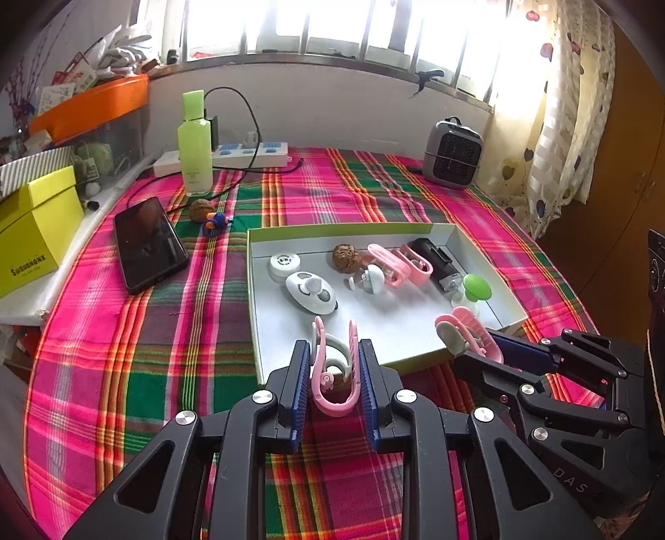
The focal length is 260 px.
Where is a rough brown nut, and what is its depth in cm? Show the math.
Pixel: (347, 261)
Edges: (346, 244), (346, 273)
Apparent size = 273 − 244 = 29 px
True size ≈ 2.7 cm
Distance = focal length × true size ÷ apparent size = 260 × 2.7 ÷ 29 = 24.2 cm
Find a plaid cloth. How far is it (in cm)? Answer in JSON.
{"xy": [119, 362], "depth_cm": 14.7}
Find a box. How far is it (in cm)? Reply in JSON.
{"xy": [393, 317], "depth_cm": 21.7}
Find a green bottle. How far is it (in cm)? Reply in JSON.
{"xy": [195, 130], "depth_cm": 25.3}
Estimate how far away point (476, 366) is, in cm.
11.7
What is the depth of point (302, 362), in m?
0.102
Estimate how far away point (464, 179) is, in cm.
43.9
